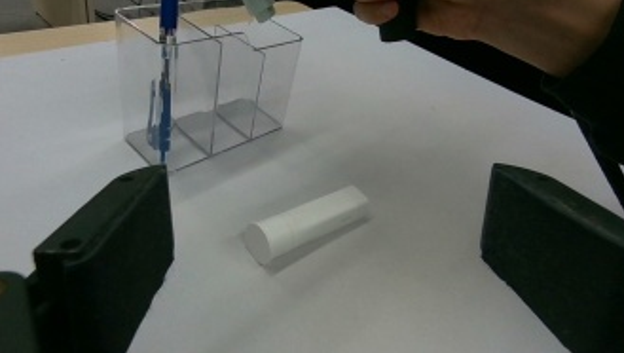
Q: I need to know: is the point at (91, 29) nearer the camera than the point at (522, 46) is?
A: No.
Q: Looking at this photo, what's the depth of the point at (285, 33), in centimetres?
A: 33
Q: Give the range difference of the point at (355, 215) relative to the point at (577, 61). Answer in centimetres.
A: 5
